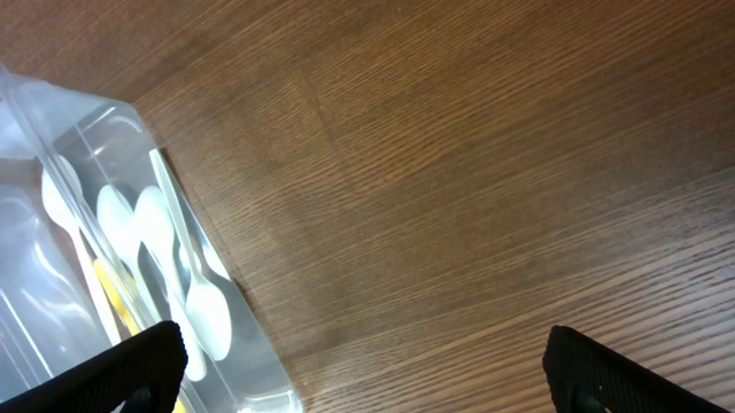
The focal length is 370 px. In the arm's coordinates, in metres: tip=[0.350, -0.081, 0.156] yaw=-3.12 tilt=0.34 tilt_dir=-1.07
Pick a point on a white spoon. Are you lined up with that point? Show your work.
White spoon: at (152, 221)
Spot straight below the gripper: (404, 225)
Error right in the picture ≈ -0.198 m
Error up in the picture ≈ -0.005 m
Picture right, in the arm's axes = (cos(yaw), sin(yaw)) = (cos(-3.12), sin(-3.12)) = (-1.000, -0.022)
Picture up, in the arm's axes = (-sin(yaw), cos(yaw)) = (0.022, -1.000)
Move = error right * picture right + error up * picture up = -0.198 * (-1.000, -0.022) + (-0.005) * (0.022, -1.000) = (0.198, 0.009) m
Goal = tip + move = (0.350, -0.081) + (0.198, 0.009) = (0.548, -0.072) m
Length of the move = sqrt(0.198^2 + 0.009^2) = 0.198 m
Lined up (within 0.02 m)? 0.198 >= 0.02, so no
